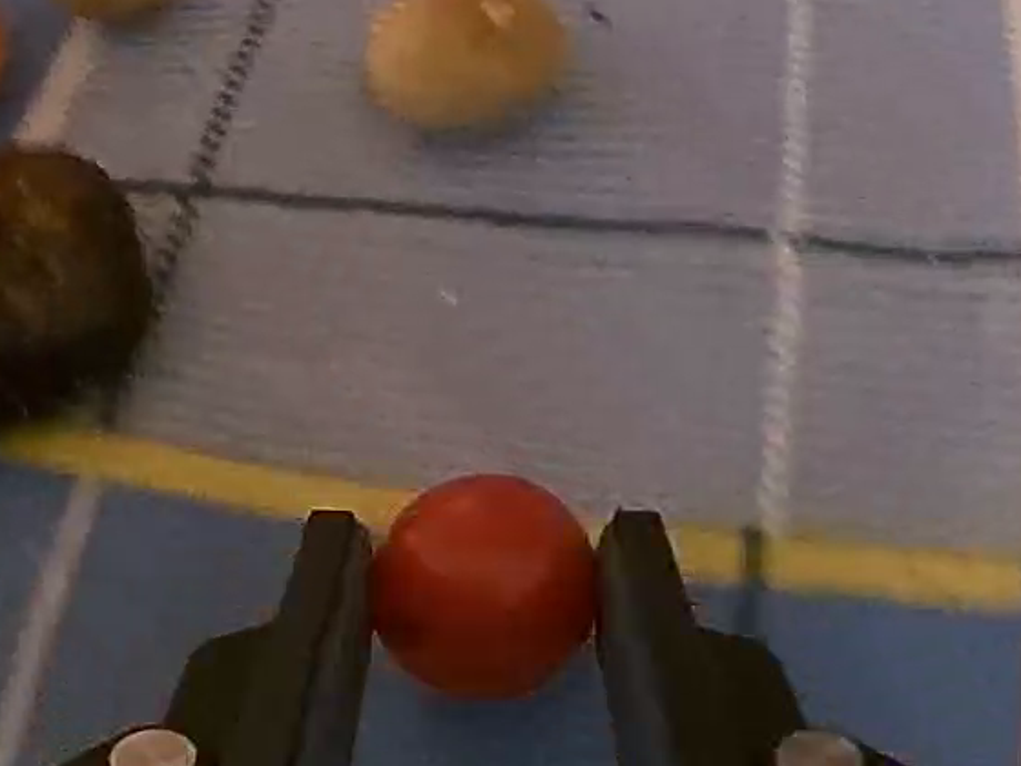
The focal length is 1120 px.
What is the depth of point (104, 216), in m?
0.159
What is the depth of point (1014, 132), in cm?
16.0
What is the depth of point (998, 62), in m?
0.167
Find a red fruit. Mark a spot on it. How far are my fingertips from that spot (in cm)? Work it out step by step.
Where the fingertips would meet: pixel (490, 553), depth ≈ 12.9 cm
Red fruit: pixel (480, 613), depth ≈ 11.5 cm
Ahead = object depth − fingertip depth = 11.5 − 12.9 = -1.4 cm
Right of the fingertips ≈ -0.1 cm
Down from the fingertips ≈ 0.3 cm
Distance = √(ahead² + right² + down²) = √((-1.4)² + (-0.1)² + 0.3²) = 1.4 cm
